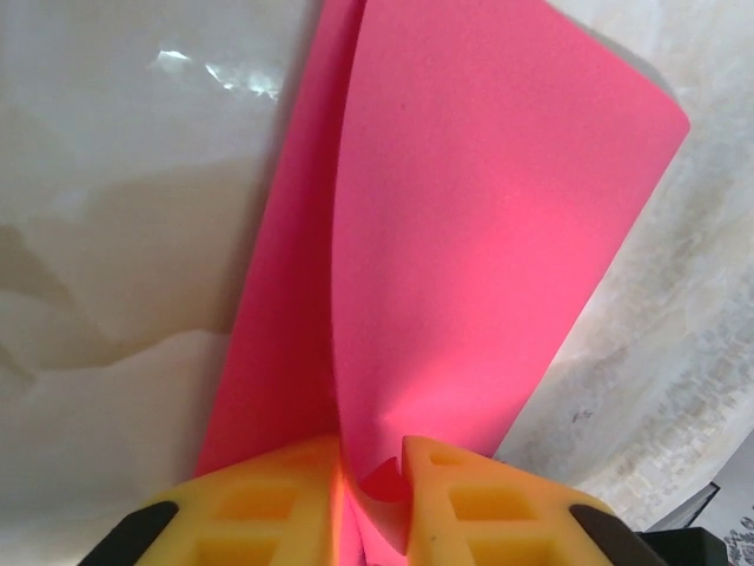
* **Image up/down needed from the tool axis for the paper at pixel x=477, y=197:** up
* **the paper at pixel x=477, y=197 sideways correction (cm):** 1.8 right
